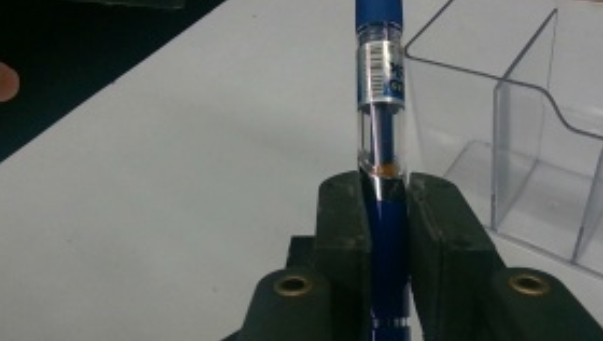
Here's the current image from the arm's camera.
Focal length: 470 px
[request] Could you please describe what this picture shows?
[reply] A dark gripper holds a blue pen with a barcode label above a white surface, with a clear divided container to the right and what looks like a fingertip at the left edge.
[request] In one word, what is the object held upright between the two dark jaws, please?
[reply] Pen
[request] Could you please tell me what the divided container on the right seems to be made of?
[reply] Clear plastic
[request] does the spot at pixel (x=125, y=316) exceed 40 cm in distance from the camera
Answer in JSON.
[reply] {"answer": false}
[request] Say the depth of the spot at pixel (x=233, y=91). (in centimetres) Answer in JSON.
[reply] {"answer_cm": 39}
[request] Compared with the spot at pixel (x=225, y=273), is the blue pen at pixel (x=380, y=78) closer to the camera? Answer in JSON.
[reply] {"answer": true}
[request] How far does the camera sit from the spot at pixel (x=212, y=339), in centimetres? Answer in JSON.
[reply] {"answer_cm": 24}
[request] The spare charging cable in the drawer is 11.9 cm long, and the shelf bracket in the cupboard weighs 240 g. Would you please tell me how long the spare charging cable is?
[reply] The spare charging cable is 11.9 cm long.
